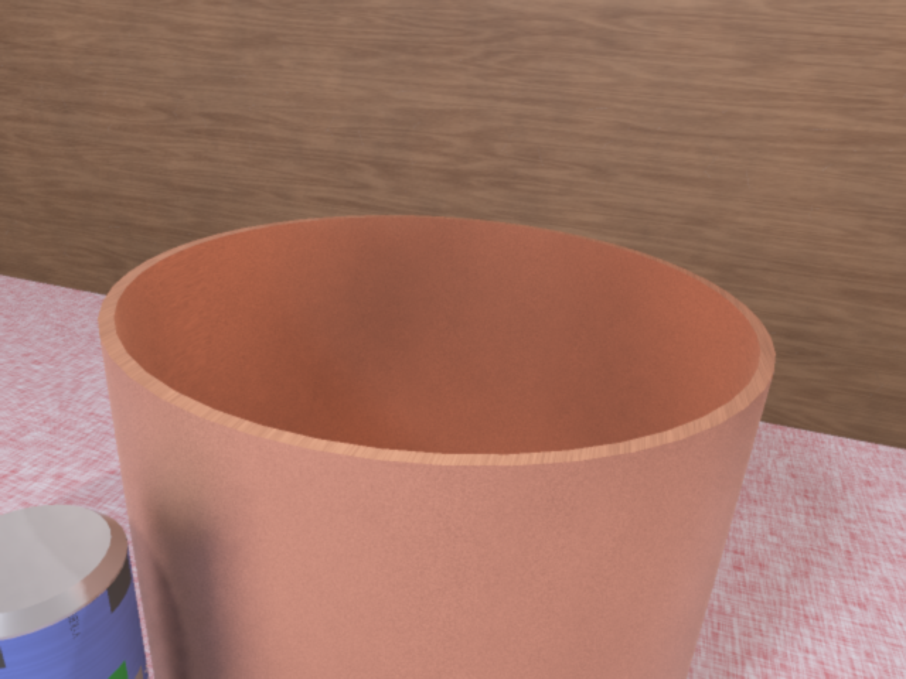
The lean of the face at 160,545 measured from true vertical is 0°.
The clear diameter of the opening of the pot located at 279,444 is 23.3 centimetres.
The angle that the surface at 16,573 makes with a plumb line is 90°.
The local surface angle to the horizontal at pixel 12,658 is 90°.
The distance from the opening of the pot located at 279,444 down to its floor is 18.1 centimetres.
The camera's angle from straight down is 66°.
